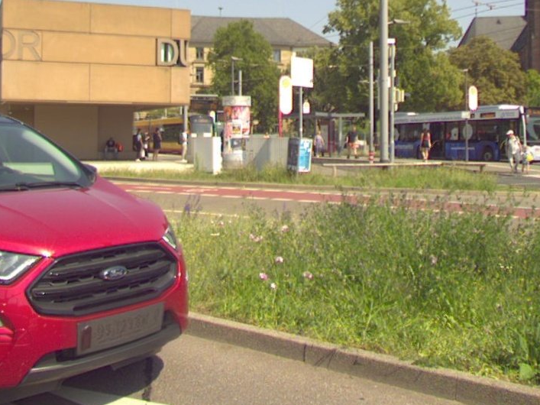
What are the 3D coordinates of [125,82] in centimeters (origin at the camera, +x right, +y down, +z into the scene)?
(-708, -564, 3649)

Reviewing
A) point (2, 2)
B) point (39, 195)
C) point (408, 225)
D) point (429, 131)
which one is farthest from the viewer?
point (429, 131)

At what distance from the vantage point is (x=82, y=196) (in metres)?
4.20

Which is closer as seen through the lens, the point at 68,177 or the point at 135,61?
the point at 68,177

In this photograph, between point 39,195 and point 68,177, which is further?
point 68,177

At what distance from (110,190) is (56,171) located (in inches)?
30.3

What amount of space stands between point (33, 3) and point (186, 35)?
24.9ft

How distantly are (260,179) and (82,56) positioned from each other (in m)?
17.6

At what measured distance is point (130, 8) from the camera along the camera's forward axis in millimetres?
36255

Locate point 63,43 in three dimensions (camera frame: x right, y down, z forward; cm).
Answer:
(-985, -727, 3516)

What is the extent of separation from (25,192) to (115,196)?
536 mm

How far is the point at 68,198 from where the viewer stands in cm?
413

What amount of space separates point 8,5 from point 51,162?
105 feet

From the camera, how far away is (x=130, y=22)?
36350mm

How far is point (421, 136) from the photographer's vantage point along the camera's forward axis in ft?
157

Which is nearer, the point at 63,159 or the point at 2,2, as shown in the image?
the point at 63,159

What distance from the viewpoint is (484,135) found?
131ft

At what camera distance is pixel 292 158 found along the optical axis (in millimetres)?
20722

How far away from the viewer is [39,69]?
34.8 meters

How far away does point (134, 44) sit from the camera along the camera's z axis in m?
36.6

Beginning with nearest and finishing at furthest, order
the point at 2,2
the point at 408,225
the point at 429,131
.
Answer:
the point at 408,225 → the point at 2,2 → the point at 429,131

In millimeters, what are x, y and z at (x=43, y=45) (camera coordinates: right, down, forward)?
(-10653, -7111, 34801)

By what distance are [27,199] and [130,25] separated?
111 ft
